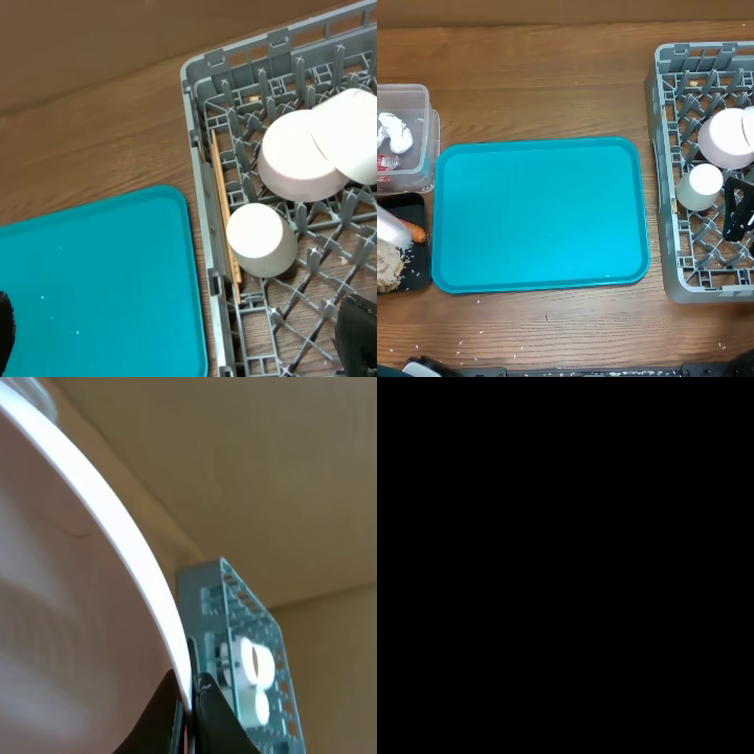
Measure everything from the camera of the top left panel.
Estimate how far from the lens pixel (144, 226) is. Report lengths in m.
Roughly 0.530 m.
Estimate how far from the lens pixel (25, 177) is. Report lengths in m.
Roughly 0.663 m.
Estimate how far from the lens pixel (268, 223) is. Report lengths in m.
Roughly 0.342 m.
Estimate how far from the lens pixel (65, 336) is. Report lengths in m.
Roughly 0.486 m.
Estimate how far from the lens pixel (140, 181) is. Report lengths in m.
Roughly 0.575 m.
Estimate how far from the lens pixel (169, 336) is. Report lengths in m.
Roughly 0.445 m.
